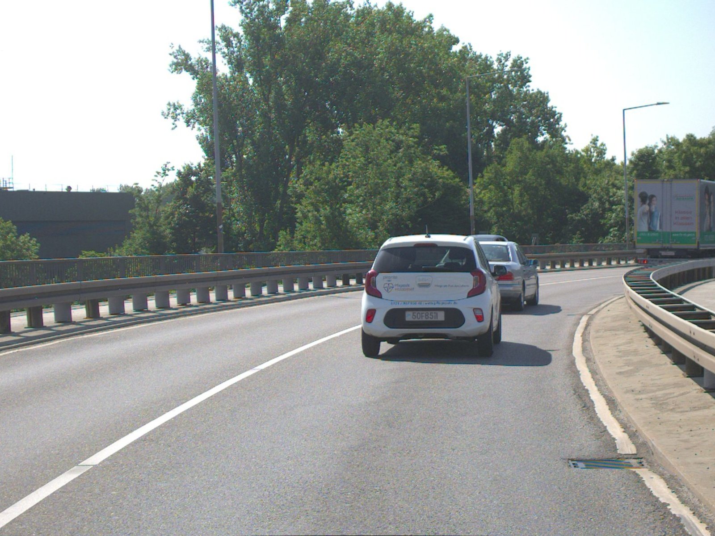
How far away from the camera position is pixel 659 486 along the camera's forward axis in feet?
30.2

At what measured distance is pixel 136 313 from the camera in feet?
88.1

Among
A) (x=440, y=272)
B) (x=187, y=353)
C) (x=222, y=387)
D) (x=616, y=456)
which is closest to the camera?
(x=616, y=456)

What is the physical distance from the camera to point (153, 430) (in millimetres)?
11796

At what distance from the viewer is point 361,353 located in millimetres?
19161

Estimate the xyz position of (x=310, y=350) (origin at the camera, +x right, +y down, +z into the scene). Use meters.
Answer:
(-0.59, 1.04, 19.50)

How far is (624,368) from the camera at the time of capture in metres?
16.5

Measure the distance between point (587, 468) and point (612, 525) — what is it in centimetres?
214

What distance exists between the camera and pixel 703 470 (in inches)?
372

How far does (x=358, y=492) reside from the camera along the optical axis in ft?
29.7

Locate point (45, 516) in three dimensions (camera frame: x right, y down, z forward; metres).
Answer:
(-1.68, 1.33, 8.23)

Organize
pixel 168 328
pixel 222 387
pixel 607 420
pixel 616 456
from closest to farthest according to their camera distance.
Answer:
pixel 616 456 < pixel 607 420 < pixel 222 387 < pixel 168 328

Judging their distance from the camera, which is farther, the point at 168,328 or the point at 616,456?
the point at 168,328

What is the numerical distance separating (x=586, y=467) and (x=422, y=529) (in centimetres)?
263

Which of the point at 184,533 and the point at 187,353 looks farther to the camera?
the point at 187,353

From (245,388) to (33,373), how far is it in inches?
122

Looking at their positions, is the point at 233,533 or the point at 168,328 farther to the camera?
the point at 168,328

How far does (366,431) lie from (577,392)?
359 centimetres

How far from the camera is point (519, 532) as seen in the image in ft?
25.9

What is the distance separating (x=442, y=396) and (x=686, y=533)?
6611 mm

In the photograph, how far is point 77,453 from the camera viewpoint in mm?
10675

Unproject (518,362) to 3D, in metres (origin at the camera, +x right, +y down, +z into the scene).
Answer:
(1.90, 1.10, 18.10)

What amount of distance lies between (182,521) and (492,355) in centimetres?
1001
